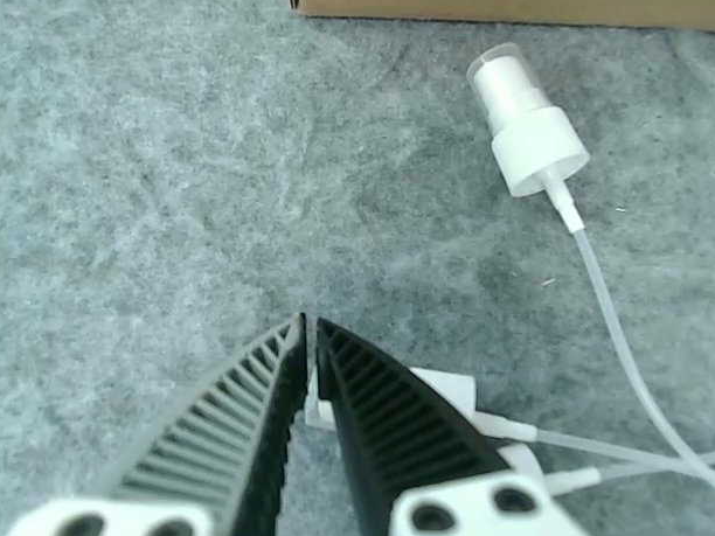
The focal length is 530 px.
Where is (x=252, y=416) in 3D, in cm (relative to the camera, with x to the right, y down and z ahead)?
(-1.9, 2.8, 9.8)

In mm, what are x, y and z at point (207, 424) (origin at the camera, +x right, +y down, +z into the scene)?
(-27, 28, 95)

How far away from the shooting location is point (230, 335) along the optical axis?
0.554 feet

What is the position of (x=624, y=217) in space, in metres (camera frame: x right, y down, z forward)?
(0.089, -0.017, 0.176)

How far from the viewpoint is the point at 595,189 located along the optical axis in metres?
0.18

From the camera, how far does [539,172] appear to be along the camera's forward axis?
156mm

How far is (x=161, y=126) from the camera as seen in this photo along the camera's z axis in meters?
0.18

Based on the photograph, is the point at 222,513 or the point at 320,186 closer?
the point at 222,513

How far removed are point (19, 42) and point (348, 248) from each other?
5.67 inches

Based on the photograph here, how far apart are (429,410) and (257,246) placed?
9.4cm

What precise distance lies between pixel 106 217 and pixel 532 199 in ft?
0.47

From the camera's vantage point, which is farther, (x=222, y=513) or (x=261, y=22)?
(x=261, y=22)

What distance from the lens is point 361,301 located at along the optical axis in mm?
170

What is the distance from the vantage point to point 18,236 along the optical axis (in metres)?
0.18

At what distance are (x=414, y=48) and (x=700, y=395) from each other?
0.15 m

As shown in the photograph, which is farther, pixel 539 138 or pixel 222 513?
pixel 539 138

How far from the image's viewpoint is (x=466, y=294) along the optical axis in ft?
0.56

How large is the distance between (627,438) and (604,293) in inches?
1.75

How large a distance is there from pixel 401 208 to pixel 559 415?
8.2cm

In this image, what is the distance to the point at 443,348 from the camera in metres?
0.17

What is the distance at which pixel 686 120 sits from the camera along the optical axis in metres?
0.18
